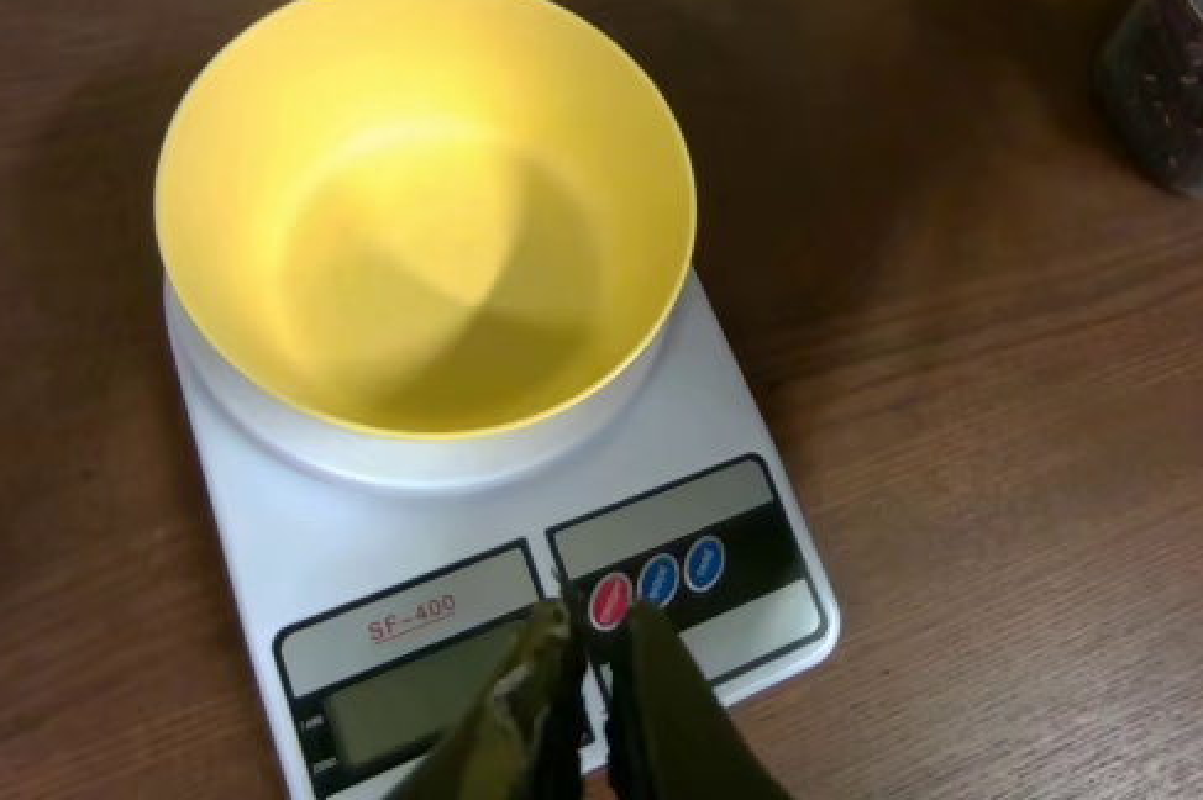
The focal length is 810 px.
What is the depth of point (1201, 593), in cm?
27.1
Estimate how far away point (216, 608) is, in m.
0.221
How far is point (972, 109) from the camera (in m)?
0.332
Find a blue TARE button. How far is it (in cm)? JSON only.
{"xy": [702, 561], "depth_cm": 22.6}
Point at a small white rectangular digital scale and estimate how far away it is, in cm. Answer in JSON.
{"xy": [391, 581], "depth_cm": 20.9}
